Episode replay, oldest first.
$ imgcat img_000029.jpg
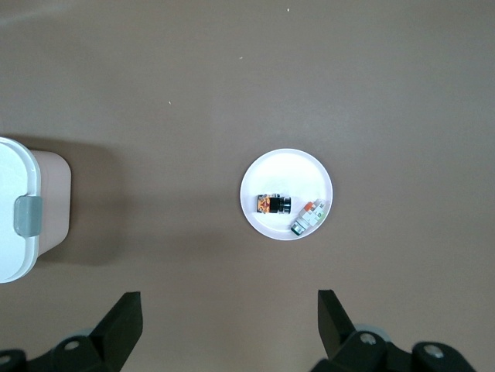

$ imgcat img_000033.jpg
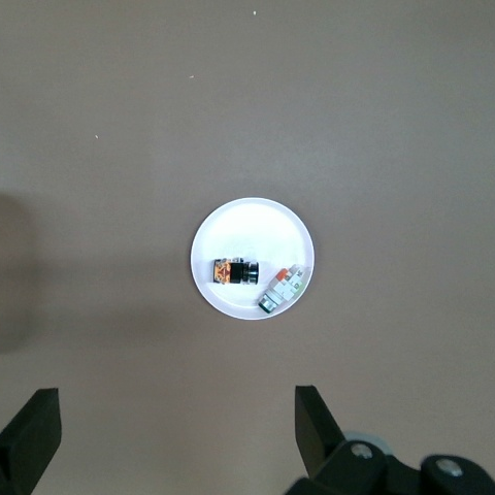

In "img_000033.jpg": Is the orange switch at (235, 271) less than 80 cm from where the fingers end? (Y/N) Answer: Y
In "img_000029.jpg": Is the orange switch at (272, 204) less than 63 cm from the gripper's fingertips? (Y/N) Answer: Y
